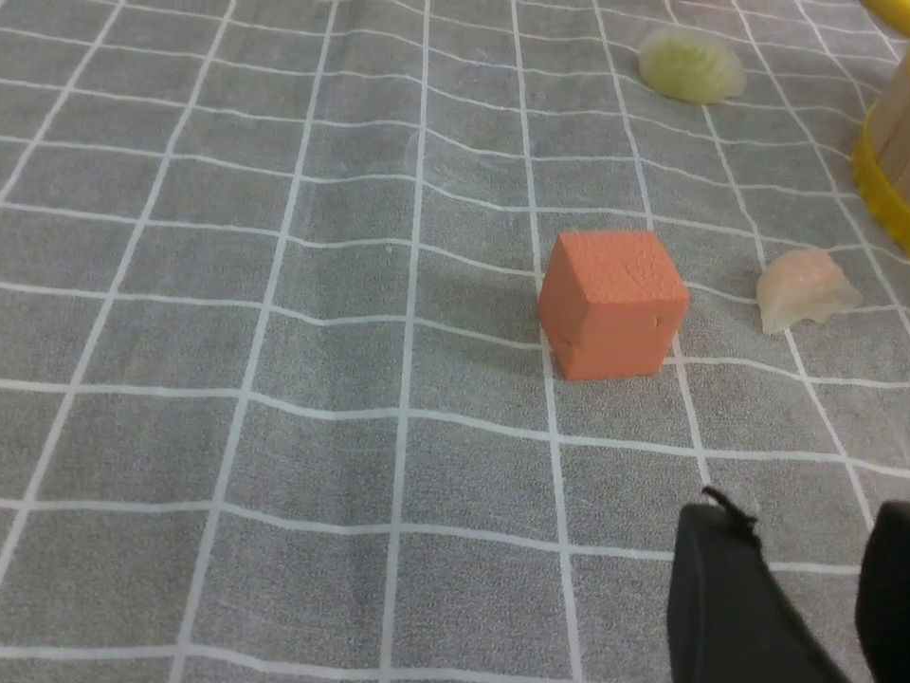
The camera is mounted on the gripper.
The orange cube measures 5.3 cm across.
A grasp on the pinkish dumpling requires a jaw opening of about 3.6 cm.
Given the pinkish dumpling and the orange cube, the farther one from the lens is the pinkish dumpling.
